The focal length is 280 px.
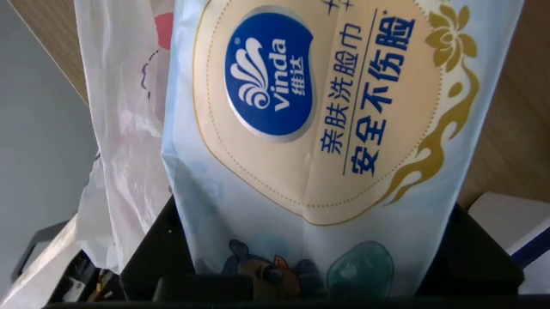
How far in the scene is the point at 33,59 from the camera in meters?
0.853

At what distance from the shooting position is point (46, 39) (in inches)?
8.64

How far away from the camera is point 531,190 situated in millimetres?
221
